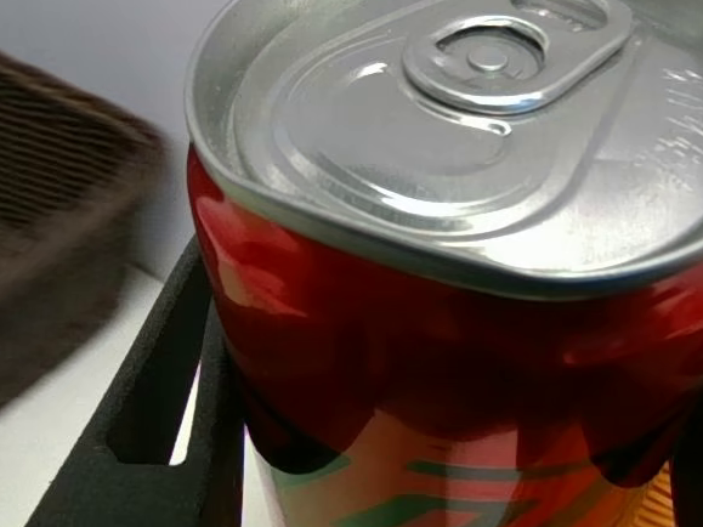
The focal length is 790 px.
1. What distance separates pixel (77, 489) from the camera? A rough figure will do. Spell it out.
Eight centimetres
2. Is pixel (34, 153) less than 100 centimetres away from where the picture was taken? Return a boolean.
True
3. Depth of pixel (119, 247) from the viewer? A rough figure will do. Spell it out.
Thirty-seven centimetres
